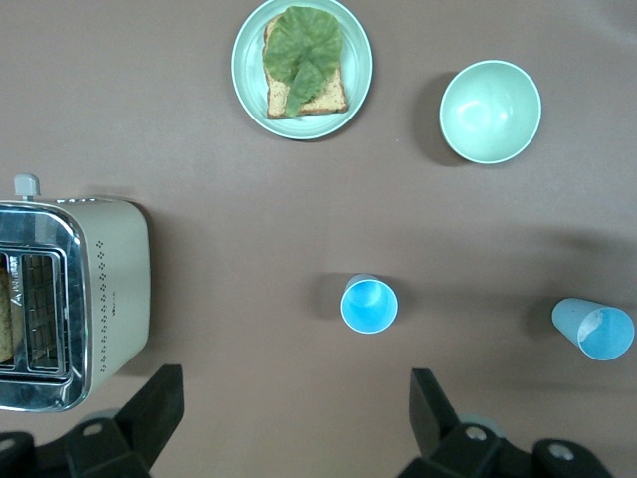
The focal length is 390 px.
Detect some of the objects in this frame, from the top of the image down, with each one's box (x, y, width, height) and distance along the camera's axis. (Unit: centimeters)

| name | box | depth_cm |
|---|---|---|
| mint green plate | [231, 0, 142, 139] | 55.4 |
| green lettuce leaf | [264, 7, 79, 110] | 53.1 |
| bread slice | [263, 15, 85, 105] | 54.8 |
| mint green bowl | [440, 60, 101, 104] | 55.2 |
| white and chrome toaster | [0, 174, 150, 238] | 43.6 |
| bread slice | [0, 267, 13, 95] | 45.3 |
| blue plastic cup | [340, 274, 58, 60] | 59.3 |
| blue plastic cup | [552, 298, 83, 62] | 53.1 |

